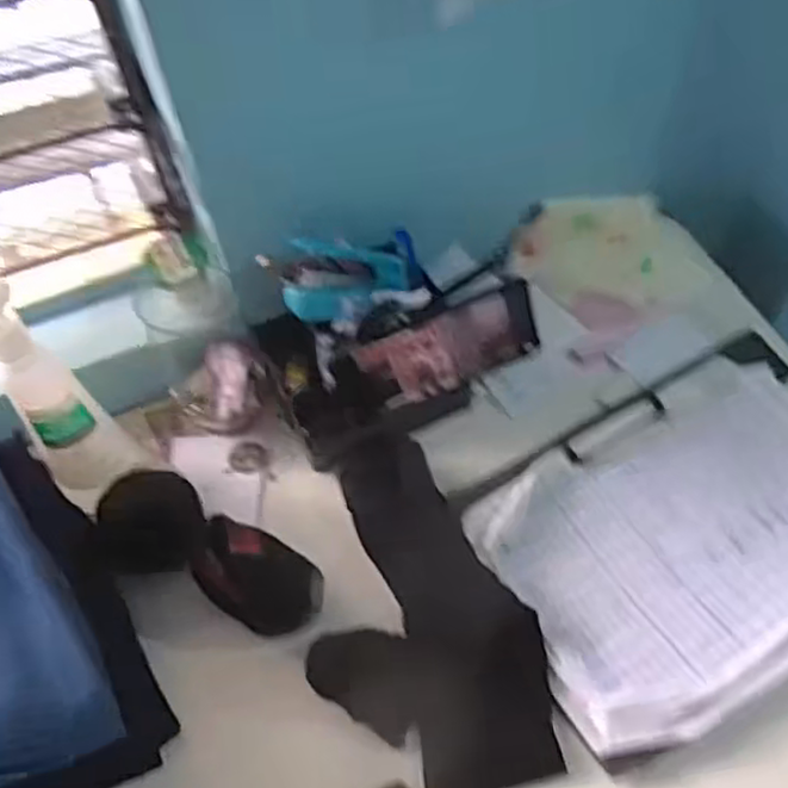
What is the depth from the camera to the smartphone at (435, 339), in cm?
63.9
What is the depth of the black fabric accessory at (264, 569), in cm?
57.8
